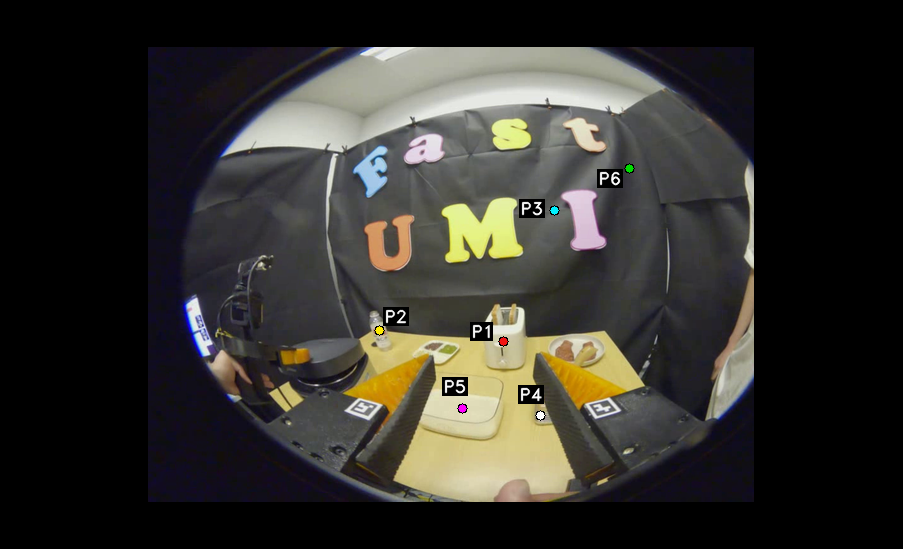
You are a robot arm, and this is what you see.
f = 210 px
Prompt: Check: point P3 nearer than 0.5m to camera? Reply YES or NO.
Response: NO.

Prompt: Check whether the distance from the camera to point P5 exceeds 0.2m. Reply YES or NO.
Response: YES.

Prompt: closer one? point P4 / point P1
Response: point P4

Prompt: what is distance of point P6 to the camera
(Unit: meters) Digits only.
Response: 0.559

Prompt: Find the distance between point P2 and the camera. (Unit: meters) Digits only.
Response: 0.756

